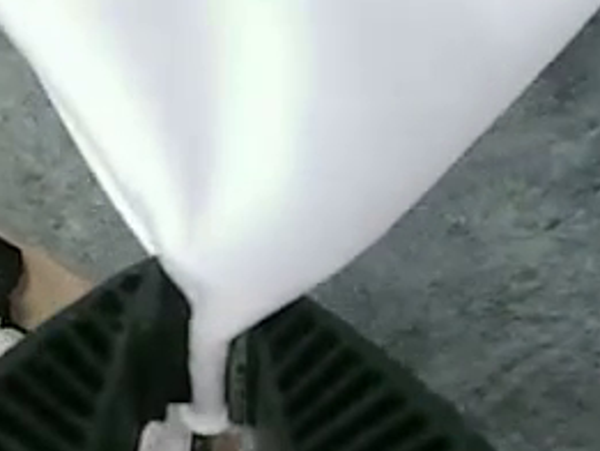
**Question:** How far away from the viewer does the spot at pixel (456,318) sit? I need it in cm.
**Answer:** Around 22 centimeters.

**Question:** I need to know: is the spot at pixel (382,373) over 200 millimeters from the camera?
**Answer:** No.

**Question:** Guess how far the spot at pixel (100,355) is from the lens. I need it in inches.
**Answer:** Around 5 inches.

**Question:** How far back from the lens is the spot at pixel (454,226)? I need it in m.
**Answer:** Around 0.20 meters.

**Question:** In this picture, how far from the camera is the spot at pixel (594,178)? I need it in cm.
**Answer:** Around 19 centimeters.

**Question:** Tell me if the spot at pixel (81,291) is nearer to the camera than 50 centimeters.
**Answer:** Yes.

